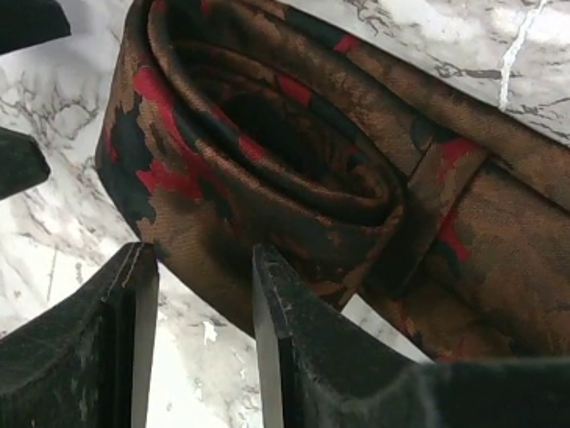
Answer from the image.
distance from camera to the spot at (502, 216) in cm? 15.0 cm
distance from camera to the spot at (28, 153) in cm? 14.7 cm
What's nearer the camera in this picture, the spot at (57, 244) or the spot at (447, 92)? the spot at (447, 92)
I'd like to know the distance between the spot at (305, 322) and the spot at (442, 247). (in cm) 7.4 cm
How far from the spot at (502, 216) is the spot at (28, 153) in cm? 11.6 cm
Okay, the spot at (305, 322) versus the spot at (497, 152): which one's closer to the camera? the spot at (305, 322)
is the camera less than 20 cm away from the spot at (442, 247)
Answer yes or no. yes
